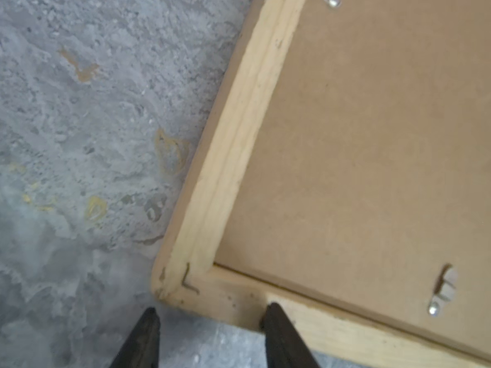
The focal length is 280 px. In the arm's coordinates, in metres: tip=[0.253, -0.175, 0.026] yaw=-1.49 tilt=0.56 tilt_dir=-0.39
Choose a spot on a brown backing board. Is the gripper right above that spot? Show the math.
Brown backing board: pixel (436, 150)
Spot straight below the gripper: (208, 324)
Error right in the picture: about 0.118 m
Error up in the picture: about 0.057 m
Picture right, in the arm's axes = (cos(yaw), sin(yaw)) = (cos(-1.49), sin(-1.49)) = (0.081, -0.997)
Picture up, in the arm's axes = (-sin(yaw), cos(yaw)) = (0.997, 0.081)
Move = error right * picture right + error up * picture up = 0.118 * (0.081, -0.997) + 0.057 * (0.997, 0.081) = (0.066, -0.113) m
New position = tip + move = (0.253, -0.175) + (0.066, -0.113) = (0.319, -0.288) m
Length of the move = sqrt(0.066^2 + (-0.113)^2) = 0.131 m
Lined up (within 0.02 m)? 0.131 >= 0.02, so no
